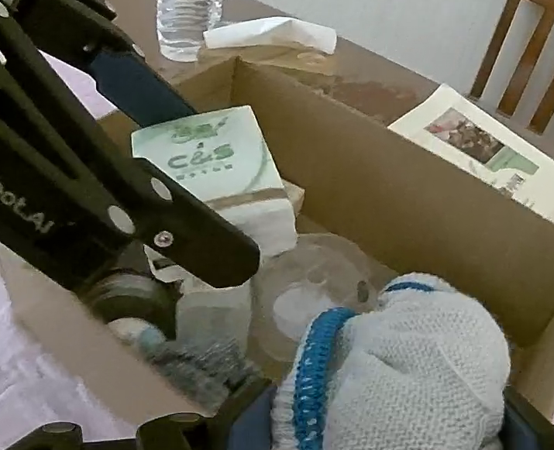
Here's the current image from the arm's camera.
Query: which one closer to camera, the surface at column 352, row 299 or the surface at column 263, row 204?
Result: the surface at column 263, row 204
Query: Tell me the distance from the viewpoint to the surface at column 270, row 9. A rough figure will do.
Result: 29 in
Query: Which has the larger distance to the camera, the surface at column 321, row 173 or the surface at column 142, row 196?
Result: the surface at column 321, row 173
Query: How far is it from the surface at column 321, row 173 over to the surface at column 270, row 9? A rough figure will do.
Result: 16 in
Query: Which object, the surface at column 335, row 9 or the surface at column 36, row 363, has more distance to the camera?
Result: the surface at column 335, row 9
